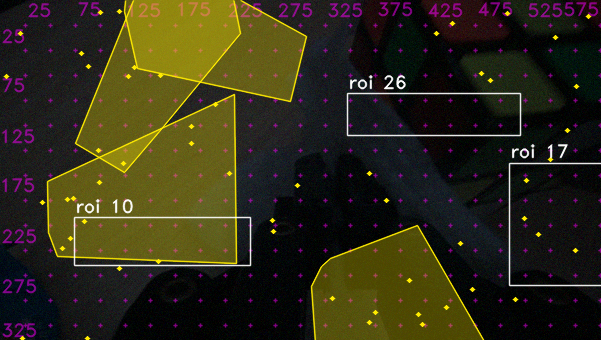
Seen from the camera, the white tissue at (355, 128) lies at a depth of 9.0 centimeters.
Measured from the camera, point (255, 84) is 21.8 centimeters away.
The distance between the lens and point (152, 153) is 18.9 centimeters.
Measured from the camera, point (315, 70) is 11.6 centimeters away.
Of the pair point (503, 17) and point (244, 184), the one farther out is point (244, 184).
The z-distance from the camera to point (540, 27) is 6.2 centimeters.
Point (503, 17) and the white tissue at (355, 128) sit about 4.2 centimeters from each other.
